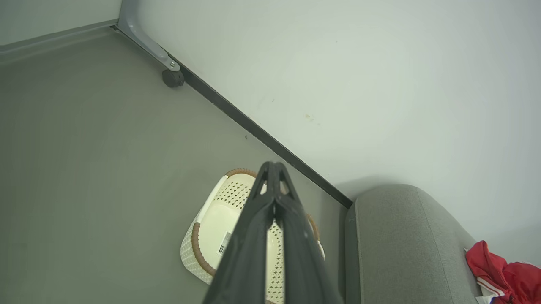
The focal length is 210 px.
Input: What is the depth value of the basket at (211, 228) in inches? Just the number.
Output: 20.0
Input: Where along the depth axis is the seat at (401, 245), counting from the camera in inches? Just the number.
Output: 22.0
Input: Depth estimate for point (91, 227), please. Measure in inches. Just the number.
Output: 14.4
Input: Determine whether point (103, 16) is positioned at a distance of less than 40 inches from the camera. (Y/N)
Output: Y
